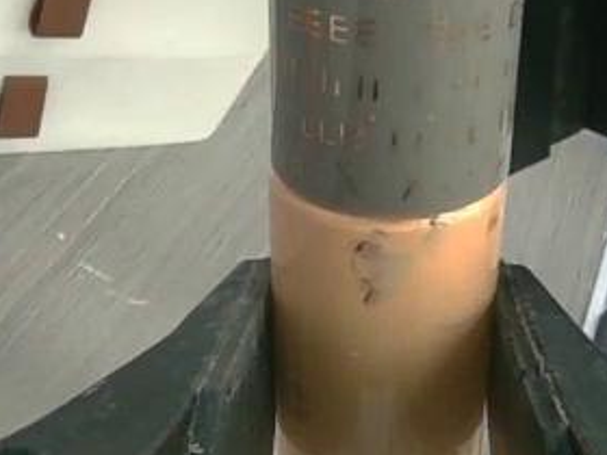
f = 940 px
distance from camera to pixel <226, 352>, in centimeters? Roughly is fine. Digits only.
10

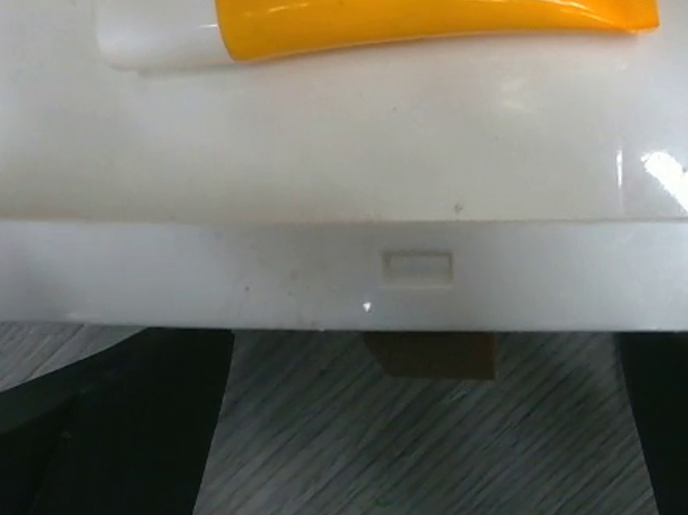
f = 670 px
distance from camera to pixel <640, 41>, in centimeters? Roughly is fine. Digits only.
14

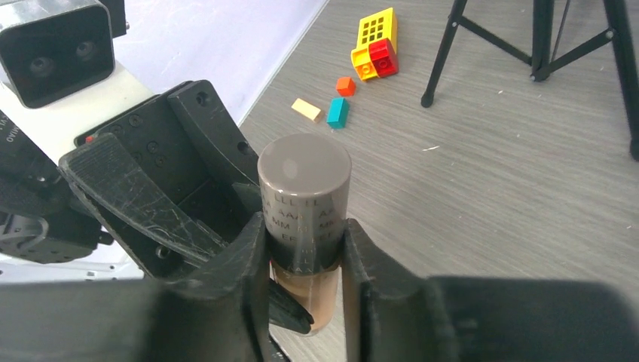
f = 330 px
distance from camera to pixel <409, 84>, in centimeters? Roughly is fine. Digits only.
55

